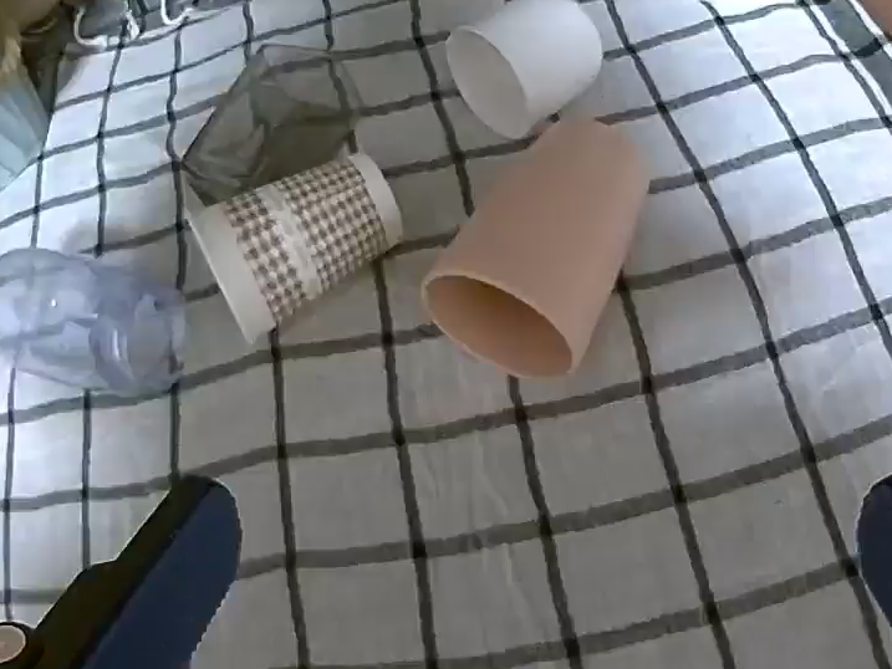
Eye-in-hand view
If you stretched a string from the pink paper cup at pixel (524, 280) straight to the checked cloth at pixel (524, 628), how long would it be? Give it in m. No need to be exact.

Roughly 0.14 meters.

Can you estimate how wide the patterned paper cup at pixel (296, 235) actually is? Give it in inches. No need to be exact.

About 2 inches across.

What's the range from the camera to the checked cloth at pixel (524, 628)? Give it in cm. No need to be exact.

Somewhere near 29 centimeters.

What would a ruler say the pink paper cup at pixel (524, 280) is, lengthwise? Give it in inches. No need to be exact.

It measures roughly 5 inches.

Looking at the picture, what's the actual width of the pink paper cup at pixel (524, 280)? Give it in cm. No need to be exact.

The pink paper cup at pixel (524, 280): about 7 centimeters.

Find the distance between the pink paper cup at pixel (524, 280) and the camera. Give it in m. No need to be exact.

That's 0.30 meters.

